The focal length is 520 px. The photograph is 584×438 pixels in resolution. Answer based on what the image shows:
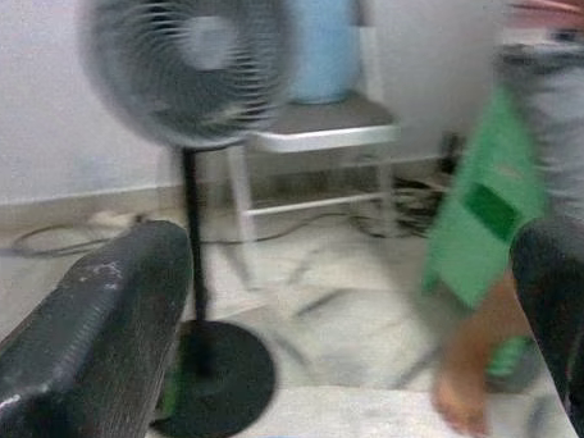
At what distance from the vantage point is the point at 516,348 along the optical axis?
101.9cm

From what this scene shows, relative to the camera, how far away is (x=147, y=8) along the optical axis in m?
0.590

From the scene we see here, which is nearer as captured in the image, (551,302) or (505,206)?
(551,302)

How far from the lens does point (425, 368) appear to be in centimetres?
107.7

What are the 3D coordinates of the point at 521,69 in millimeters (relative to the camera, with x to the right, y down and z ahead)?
(387, -251, 854)

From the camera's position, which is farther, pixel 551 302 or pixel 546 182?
pixel 546 182

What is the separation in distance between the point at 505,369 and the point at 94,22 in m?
0.950

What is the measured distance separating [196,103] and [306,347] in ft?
2.100

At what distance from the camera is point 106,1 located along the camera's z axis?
1.860 feet

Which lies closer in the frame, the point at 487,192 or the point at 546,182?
the point at 546,182

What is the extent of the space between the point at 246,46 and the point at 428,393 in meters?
0.753

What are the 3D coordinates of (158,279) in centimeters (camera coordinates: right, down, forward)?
(-2.1, 1.0, 8.6)

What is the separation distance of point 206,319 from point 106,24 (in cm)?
54.3

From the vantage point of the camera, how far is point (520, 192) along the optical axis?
3.125 feet

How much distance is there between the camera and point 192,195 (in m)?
0.815

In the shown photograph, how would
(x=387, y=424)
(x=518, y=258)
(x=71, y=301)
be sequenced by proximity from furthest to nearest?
(x=387, y=424) > (x=518, y=258) > (x=71, y=301)

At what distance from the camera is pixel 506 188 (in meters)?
0.993

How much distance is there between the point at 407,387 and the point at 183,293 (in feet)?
3.348

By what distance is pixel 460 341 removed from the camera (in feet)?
3.318

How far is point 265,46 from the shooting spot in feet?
2.167

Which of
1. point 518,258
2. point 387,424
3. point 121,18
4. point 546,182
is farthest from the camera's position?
point 387,424

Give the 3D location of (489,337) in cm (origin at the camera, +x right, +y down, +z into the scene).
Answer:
(35.9, 21.5, 92.8)

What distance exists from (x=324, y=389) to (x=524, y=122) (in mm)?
620
